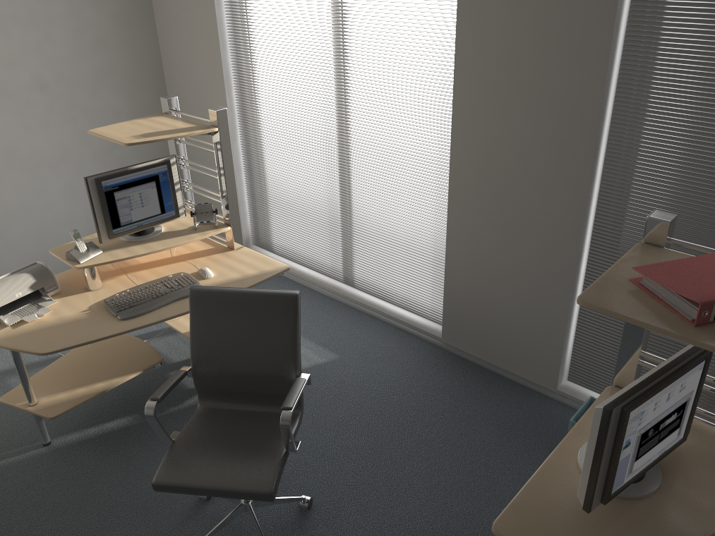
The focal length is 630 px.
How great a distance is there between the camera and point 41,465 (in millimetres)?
3229

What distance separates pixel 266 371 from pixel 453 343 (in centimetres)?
164

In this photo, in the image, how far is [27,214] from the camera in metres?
4.61

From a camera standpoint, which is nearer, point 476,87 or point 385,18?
point 476,87

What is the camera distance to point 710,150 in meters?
2.65

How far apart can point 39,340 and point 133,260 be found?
831 millimetres

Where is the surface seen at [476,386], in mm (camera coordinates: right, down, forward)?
(705, 703, 3698)

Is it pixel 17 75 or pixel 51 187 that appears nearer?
pixel 17 75

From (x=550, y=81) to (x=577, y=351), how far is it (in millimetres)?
1479

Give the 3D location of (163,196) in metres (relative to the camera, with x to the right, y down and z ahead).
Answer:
(-1.10, -0.41, 3.54)

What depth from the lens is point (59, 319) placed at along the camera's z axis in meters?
3.10

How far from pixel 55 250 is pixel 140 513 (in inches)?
58.7

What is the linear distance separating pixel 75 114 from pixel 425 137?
2723 mm

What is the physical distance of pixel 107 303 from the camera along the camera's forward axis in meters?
3.18

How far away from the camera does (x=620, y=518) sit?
70.4 inches

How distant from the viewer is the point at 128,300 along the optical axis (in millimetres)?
3202

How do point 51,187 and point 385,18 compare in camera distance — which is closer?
point 385,18

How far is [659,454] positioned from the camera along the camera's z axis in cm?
188

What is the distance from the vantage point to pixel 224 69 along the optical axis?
4.56 m

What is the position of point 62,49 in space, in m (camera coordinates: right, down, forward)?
(-2.10, -1.56, 4.45)

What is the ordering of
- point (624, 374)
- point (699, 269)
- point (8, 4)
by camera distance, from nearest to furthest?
point (699, 269) → point (624, 374) → point (8, 4)

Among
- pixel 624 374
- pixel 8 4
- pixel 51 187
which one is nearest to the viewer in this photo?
pixel 624 374

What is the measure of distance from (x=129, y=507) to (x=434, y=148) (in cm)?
248
